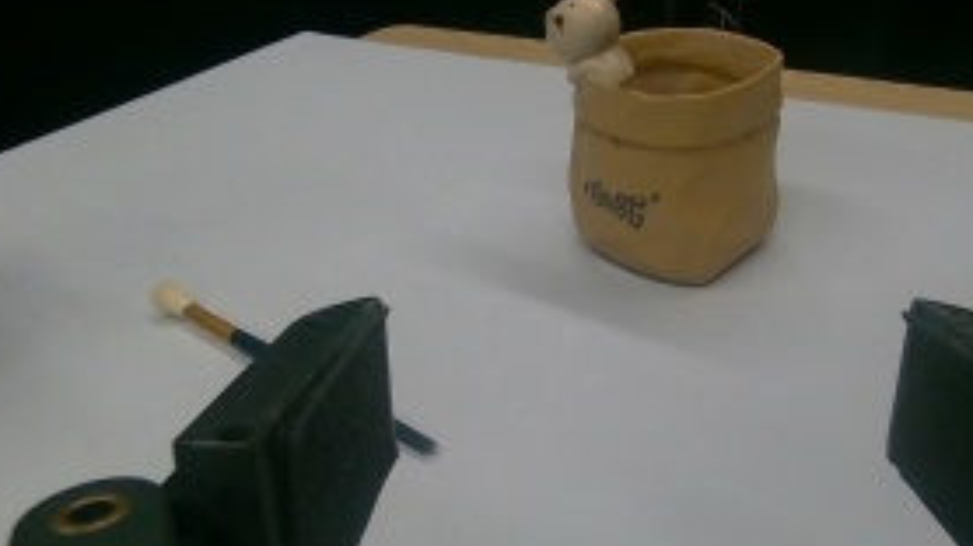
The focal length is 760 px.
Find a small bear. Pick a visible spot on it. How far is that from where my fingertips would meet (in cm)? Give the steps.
Where the fingertips would meet: at (636, 376), depth ~ 11.2 cm
Small bear: at (586, 12), depth ~ 26.6 cm
Forward = object depth - fingertip depth = 26.6 - 11.2 = 15.4 cm
Right of the fingertips ~ -0.5 cm
Down from the fingertips ~ -11.7 cm
Distance = sqrt(forward**2 + right**2 + down**2) = sqrt(15.4**2 + (-0.5)**2 + (-11.7)**2) = 19.3 cm
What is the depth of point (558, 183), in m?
0.381
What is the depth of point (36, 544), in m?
0.061
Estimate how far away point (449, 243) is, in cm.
34.5
